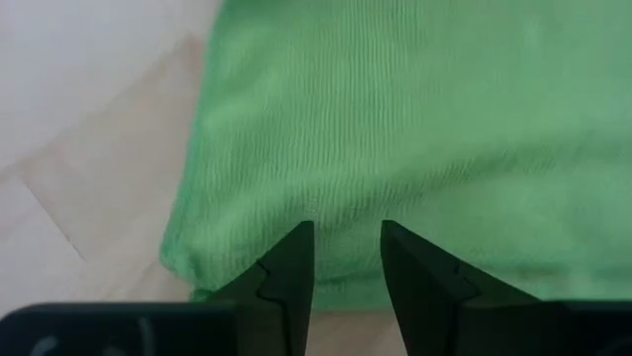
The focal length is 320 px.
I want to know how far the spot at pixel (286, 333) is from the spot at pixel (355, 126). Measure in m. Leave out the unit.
0.089
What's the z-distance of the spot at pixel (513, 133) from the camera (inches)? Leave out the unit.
5.1
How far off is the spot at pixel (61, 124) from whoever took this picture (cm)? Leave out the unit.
13.5
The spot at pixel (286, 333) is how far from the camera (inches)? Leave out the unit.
2.4
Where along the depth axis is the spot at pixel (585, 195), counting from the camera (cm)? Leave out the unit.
12.5
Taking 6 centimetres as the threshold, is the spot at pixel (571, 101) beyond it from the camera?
yes
